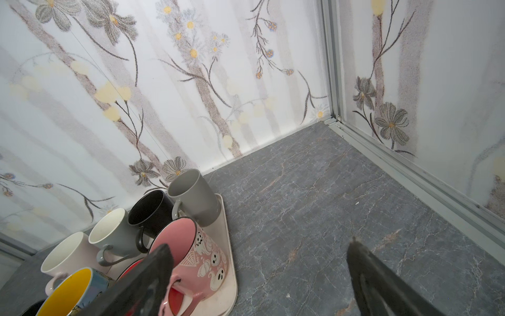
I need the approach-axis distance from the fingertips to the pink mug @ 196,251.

Something like 12.3 cm.

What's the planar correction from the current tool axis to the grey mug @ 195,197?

Shift 13.8 cm left and 16.7 cm down.

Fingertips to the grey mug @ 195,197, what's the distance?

Approximately 32.9 cm.

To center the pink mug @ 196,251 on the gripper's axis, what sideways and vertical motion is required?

It's 9.6 cm left and 16.6 cm down.

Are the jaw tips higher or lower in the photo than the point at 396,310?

The jaw tips are higher in the photo.

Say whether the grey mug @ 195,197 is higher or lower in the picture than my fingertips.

In the picture, the grey mug @ 195,197 appears higher than the fingertips.

